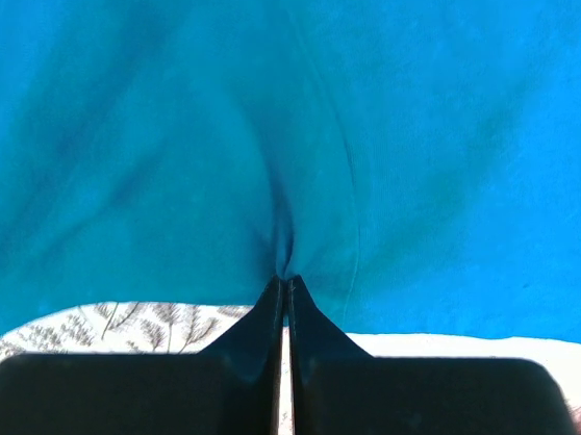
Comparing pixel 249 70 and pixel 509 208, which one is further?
pixel 509 208

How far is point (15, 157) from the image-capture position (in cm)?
12.0

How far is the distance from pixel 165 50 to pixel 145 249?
0.07m

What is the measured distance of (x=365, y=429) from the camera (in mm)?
30

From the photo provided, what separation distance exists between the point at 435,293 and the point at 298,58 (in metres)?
0.10

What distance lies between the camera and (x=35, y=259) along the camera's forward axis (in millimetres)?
142

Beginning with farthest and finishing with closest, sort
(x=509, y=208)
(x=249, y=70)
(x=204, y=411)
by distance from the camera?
(x=509, y=208) > (x=249, y=70) > (x=204, y=411)

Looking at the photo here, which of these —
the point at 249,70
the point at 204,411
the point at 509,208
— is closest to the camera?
the point at 204,411

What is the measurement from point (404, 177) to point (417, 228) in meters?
0.02

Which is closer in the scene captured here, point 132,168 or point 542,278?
point 132,168

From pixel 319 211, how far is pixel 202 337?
0.08 m

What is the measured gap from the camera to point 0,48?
0.10m

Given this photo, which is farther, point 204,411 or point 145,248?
point 145,248

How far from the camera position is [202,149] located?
0.393 ft

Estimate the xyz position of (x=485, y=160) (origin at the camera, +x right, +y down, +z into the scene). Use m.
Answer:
(0.059, -0.017, 0.124)

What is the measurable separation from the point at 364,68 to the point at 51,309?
14.4 cm

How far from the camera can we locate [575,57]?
0.11 m

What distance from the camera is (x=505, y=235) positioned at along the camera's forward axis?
0.455ft

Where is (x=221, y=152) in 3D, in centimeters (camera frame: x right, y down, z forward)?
(-2.0, -1.9, 12.0)

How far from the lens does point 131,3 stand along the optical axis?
98 millimetres

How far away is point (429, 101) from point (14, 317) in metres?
0.17

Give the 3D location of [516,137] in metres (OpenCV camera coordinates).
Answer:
(0.067, -0.023, 0.121)

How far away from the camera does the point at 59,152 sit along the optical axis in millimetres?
119
